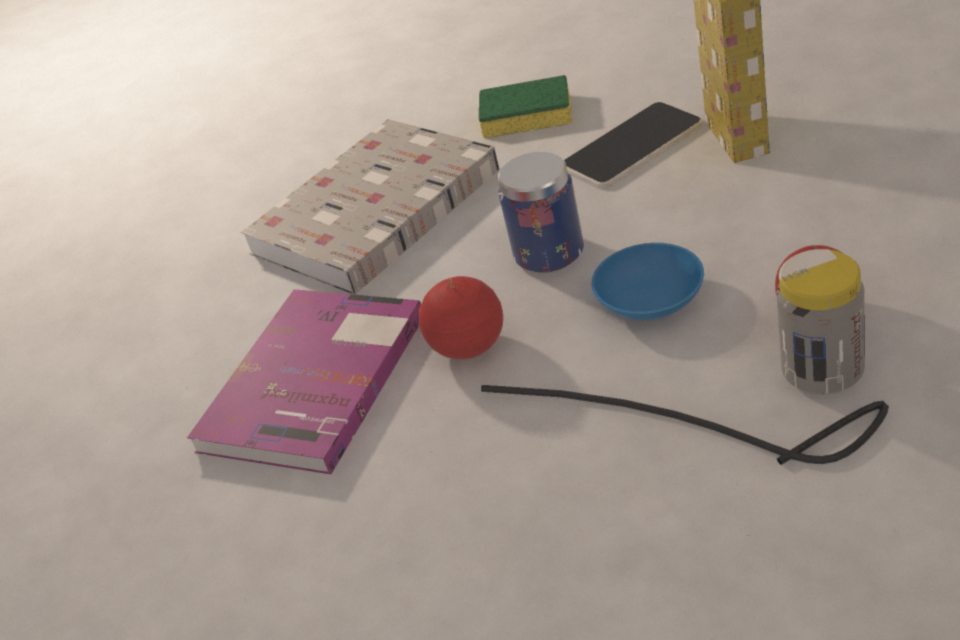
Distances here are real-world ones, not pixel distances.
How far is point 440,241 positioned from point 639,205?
0.704 ft

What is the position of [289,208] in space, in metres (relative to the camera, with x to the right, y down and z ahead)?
(-0.213, -0.125, 1.339)

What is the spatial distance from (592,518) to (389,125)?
65.3cm

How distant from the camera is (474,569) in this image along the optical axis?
93.6cm

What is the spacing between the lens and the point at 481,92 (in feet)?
4.776

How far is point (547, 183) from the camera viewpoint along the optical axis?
1.140 m

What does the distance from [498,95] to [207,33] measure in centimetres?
61.2

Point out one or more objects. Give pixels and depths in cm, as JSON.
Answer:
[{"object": "sponge", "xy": [524, 106], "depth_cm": 140.9}, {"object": "phone", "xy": [631, 144], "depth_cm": 133.7}]

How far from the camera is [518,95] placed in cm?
143.1

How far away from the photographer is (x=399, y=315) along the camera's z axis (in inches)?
45.96

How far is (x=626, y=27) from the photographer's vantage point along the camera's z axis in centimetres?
156.8

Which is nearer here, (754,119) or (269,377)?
(269,377)

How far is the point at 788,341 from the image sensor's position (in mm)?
980

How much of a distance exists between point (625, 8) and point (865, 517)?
0.915 metres

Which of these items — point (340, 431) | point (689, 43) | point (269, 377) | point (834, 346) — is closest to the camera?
point (834, 346)

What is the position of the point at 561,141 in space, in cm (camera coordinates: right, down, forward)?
(9.4, -20.7, 138.8)

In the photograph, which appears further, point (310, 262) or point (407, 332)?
point (310, 262)

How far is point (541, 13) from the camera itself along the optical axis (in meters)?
1.650
